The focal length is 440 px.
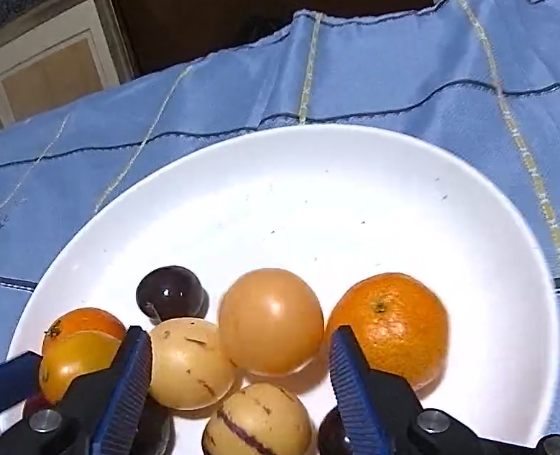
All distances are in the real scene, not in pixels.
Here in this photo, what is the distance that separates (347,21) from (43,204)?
0.356 m

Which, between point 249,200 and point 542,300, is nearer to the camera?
point 542,300

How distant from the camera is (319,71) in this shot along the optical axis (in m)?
0.368

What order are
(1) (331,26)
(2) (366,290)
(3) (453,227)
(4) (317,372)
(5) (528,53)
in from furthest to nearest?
(1) (331,26)
(5) (528,53)
(3) (453,227)
(4) (317,372)
(2) (366,290)

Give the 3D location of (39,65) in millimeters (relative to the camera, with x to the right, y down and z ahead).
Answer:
(-745, -511, 1171)

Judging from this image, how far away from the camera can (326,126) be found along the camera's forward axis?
257 millimetres

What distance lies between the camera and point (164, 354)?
17.1 centimetres

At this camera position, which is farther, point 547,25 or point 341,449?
point 547,25

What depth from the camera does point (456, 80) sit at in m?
0.296

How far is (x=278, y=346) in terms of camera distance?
156 mm

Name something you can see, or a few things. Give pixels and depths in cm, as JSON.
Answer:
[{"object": "striped melon", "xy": [256, 433], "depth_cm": 13.3}, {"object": "plate", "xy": [312, 195], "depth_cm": 25.4}, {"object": "orange", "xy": [391, 325], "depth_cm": 14.7}]

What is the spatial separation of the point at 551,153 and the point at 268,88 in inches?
9.58

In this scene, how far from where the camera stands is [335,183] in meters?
0.250

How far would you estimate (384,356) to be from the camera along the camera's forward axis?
0.145m

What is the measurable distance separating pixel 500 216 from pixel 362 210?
0.079 metres

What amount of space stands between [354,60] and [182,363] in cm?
30.3

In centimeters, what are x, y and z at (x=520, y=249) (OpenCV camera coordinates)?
(10.2, 0.9, 16.7)

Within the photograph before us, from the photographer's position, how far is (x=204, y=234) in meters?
0.262
